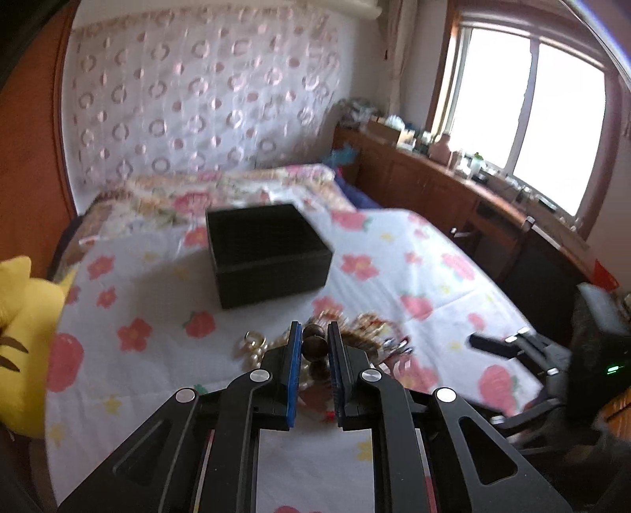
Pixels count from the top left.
<question>What does the black box measure across?
A: 13.9 centimeters
B: 8.6 centimeters</question>
<answer>A</answer>
<question>how far away is the floral bedspread seen at [143, 328] from the camera in this shot
A: 10.9 centimeters
B: 20.7 centimeters</question>
<answer>B</answer>
<question>depth of the black box
A: 33.0 centimeters
B: 54.8 centimeters</question>
<answer>A</answer>
